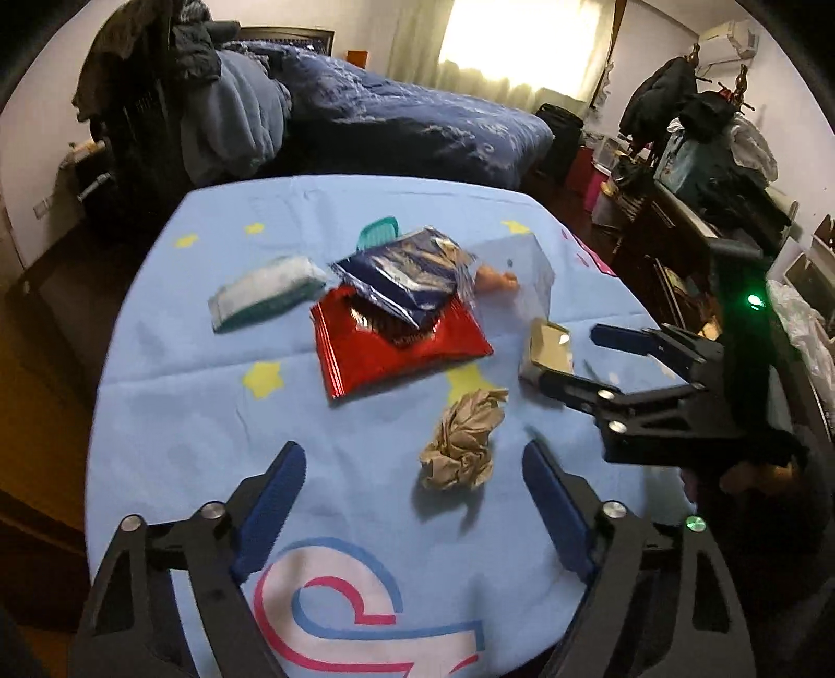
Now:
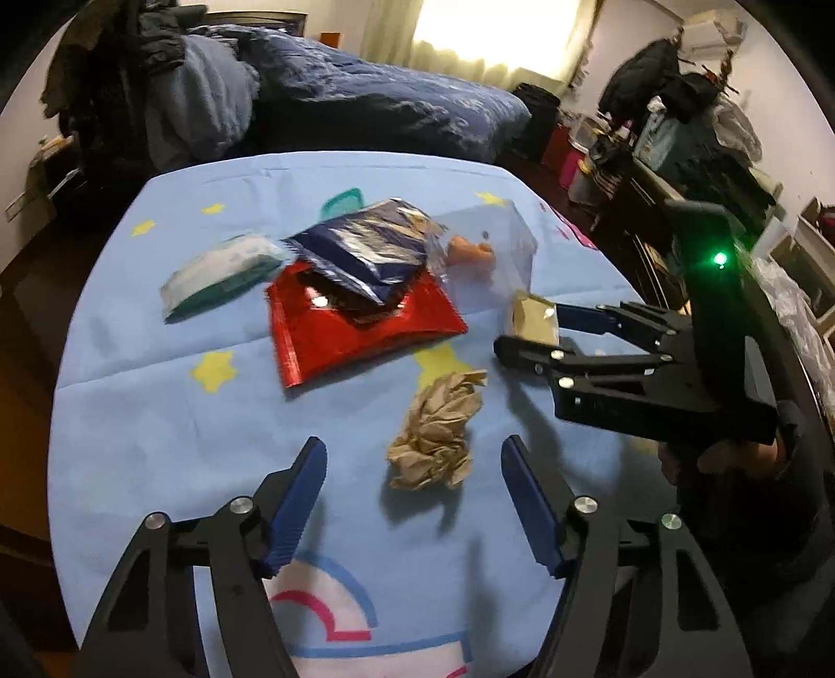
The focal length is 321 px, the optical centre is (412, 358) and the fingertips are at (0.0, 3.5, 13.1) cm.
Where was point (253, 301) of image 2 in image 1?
[299, 319]
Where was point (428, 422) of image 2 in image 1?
[457, 431]
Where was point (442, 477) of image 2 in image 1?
[467, 479]
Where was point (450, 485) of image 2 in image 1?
[472, 487]
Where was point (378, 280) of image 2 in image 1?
[414, 305]
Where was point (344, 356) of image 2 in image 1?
[384, 372]
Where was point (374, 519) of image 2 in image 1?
[406, 515]
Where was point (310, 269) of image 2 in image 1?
[354, 293]
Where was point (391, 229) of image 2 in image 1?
[425, 257]
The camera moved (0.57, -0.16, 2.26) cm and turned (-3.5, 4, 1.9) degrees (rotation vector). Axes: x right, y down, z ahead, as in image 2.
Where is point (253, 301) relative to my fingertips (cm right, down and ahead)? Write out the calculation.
In image 1: (299, 319)
Lens distortion: too large to triangulate
Depth ~ 18.8 cm
Right of the camera ~ -10.3 cm
Down from the camera ~ -3.7 cm
From the fingertips = (right, down, depth) - fingertips = (-10.3, -3.7, 18.8) - (0.0, 3.5, 13.1) = (-10.3, -7.2, 5.7) cm
Between the fingers? no
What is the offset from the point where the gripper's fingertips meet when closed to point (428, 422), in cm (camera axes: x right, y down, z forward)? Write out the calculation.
In image 1: (457, 431)
Lens distortion: small
With the camera's turn undone = (457, 431) rotated by (3.5, -4, -1.9) degrees = (436, 409)
Parallax in y = 409 - 422 = -13 px
Pixels from centre = 409 - 358 = 51 px
Depth = (focal length * move down - pixels from centre * move ahead) / parallax = (321 * (-0.16) - 51 * 2.26) / (-13) = (-51.36 - 115.26) / (-13) = -166.62 / (-13) = 12.8 cm
Right of the camera = (x - centre x) * depth / focal length = (428 - 412) * 12.8 / 321 = 0.6 cm
Down from the camera = (y - centre y) * depth / focal length = (422 - 358) * 12.8 / 321 = 2.6 cm
From the fingertips = (right, down, depth) - fingertips = (0.6, 2.6, 12.8) - (0.0, 3.5, 13.1) = (0.6, -0.9, -0.3) cm
Between the fingers? yes
